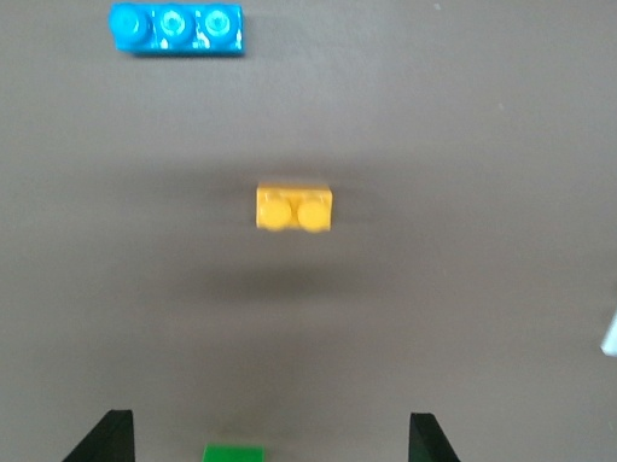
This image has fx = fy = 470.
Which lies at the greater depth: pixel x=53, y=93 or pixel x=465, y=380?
Comparing pixel x=465, y=380 and pixel x=53, y=93, the more distant object is pixel x=465, y=380.
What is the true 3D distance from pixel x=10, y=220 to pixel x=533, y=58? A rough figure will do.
Pixel x=10, y=220 and pixel x=533, y=58 are 478 mm apart.
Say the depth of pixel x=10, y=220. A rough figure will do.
The camera is separated from pixel x=10, y=220 by 410 mm.
